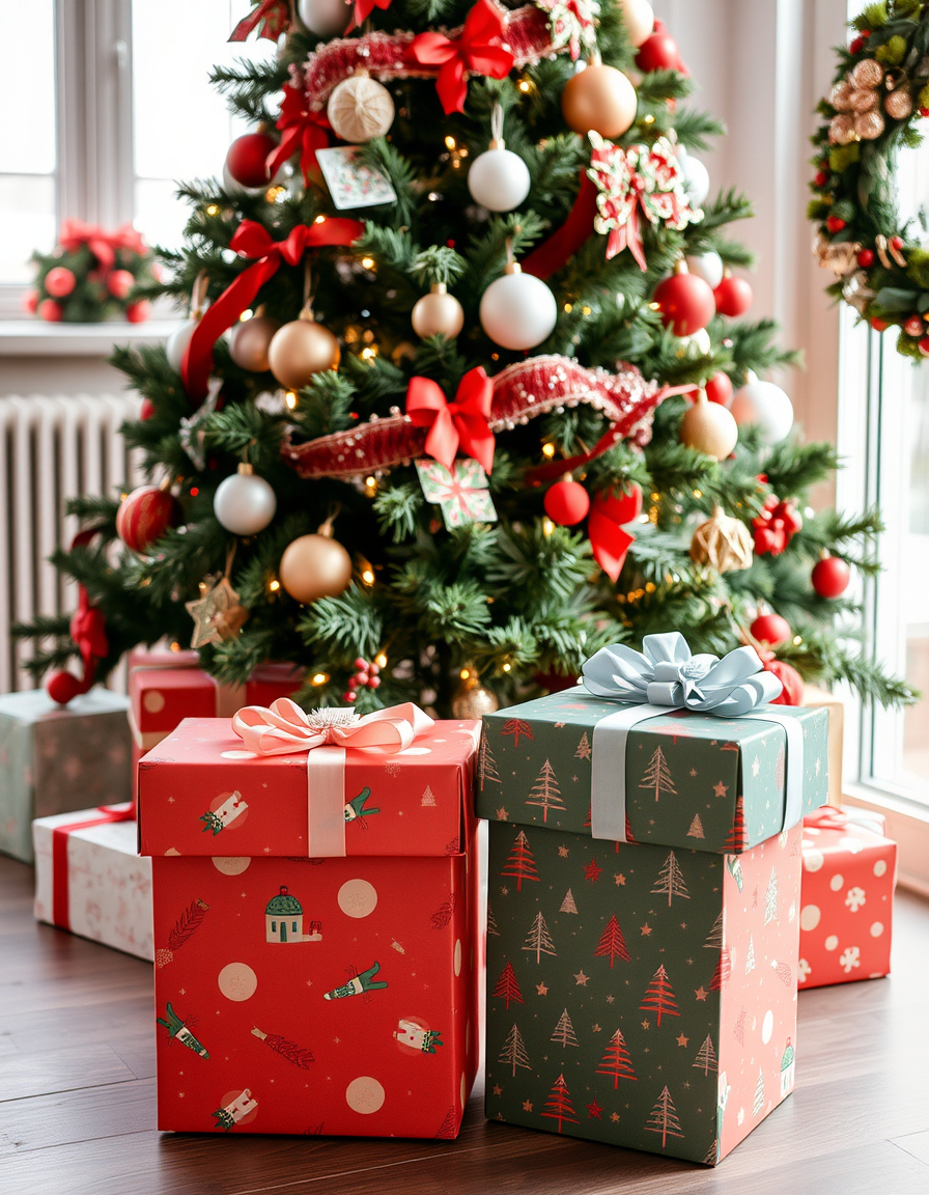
[request] depth check: the spot at pixel (304, 337) vs the pink satin bow at (329, 728), which is farther
[reply] The spot at pixel (304, 337) is more distant.
[request] Distance of the gift box lid at (662, 772) from the lens?
[reply] That's 1.47 m.
[request] The red velvet ribbon garland at (252, 284) vs the silver blue bow at (682, 676), which is nearer the lens?
[reply] That's the silver blue bow.
